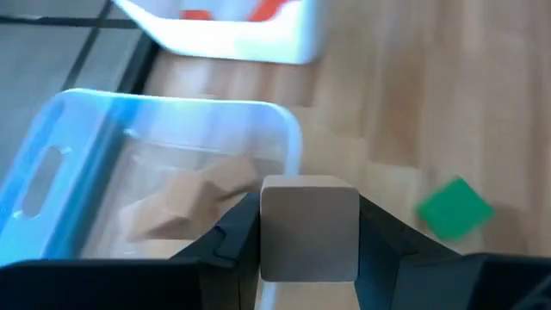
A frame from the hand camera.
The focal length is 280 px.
Q: A bar sliding in from the right side of the image would reach which one last, the green cube at <454, 211> or the tan wooden block at <308, 202>?
A: the tan wooden block
Q: Relative to the green cube at <454, 211>, is steering to the left a move toward or away from it?
A: away from
Q: In a depth map coloured red for near and blue for far, would the plain tan block at <234, 175> be bluer than the tan wooden block at <308, 202>?
A: yes
Q: Moving straight at a fixed speed, which of the green cube at <454, 211> or the tan wooden block at <308, 202> would take the camera more seconds to touch?
A: the green cube
